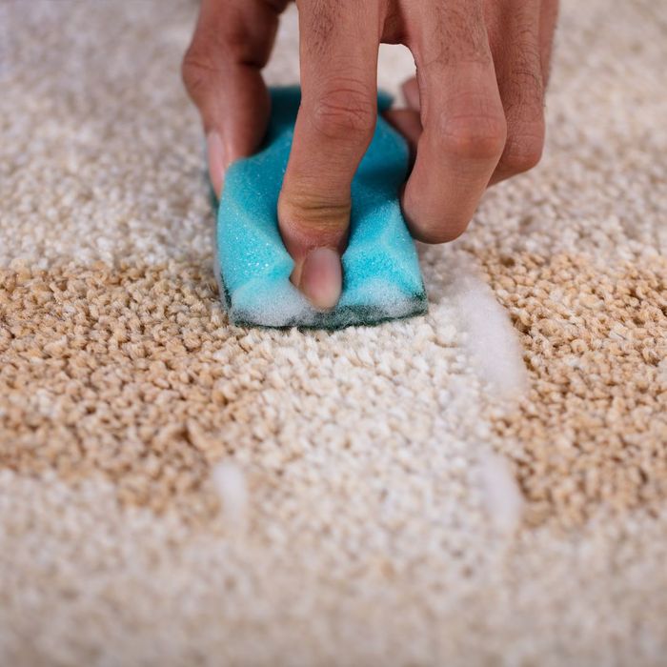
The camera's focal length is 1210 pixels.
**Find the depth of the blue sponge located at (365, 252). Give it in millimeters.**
roughly 352 millimeters

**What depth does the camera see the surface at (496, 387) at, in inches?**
roughly 13 inches

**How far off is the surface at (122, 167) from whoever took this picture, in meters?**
roughly 0.43 meters

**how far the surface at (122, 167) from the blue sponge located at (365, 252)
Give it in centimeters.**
roughly 12 centimeters

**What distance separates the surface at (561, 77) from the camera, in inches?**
roughly 20 inches

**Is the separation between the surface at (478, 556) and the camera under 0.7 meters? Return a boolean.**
true

